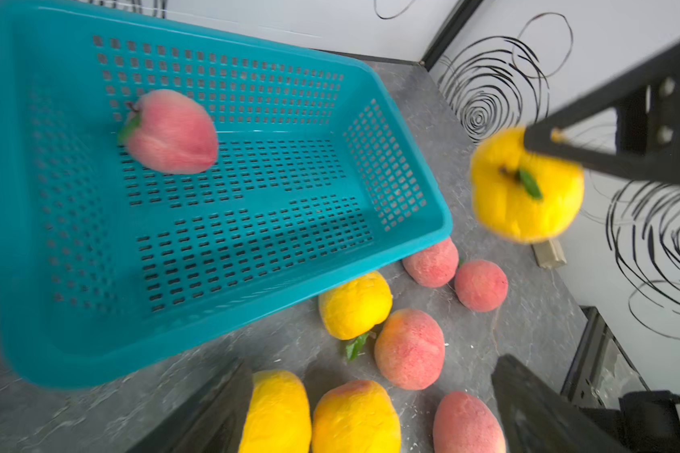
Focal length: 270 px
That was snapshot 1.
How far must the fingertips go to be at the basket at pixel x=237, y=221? ~26 cm
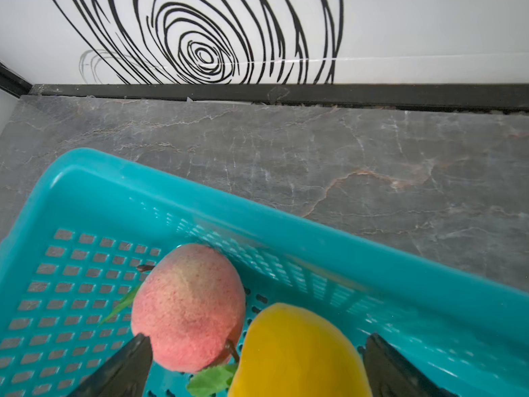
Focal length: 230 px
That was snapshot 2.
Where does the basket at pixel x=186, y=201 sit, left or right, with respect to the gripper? Left
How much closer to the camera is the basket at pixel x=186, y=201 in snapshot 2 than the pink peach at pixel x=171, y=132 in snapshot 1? 14 cm
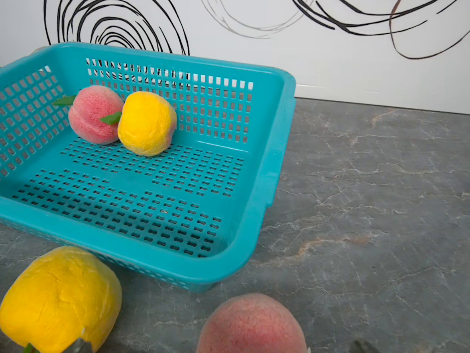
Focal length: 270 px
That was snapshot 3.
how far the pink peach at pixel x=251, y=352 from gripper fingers ~8 cm
